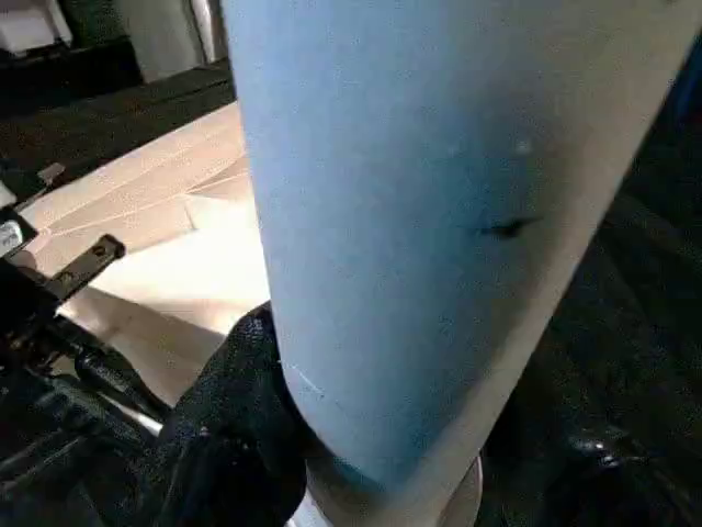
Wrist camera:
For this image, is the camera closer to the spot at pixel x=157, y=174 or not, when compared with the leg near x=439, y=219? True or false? False.
